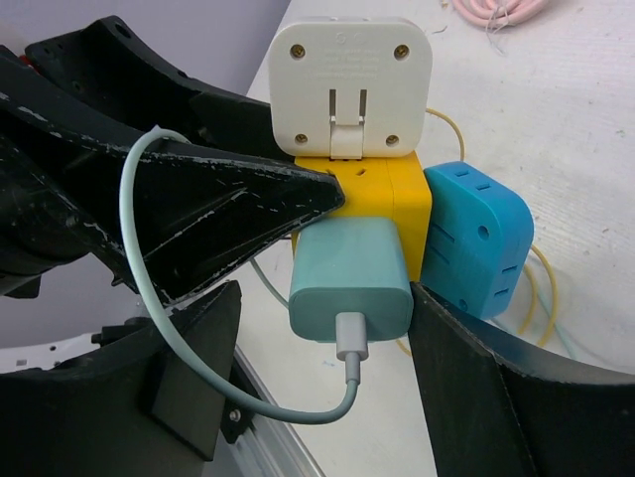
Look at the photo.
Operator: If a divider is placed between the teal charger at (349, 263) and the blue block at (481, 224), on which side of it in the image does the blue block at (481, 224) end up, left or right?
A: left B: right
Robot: B
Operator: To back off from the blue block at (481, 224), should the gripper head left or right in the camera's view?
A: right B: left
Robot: B
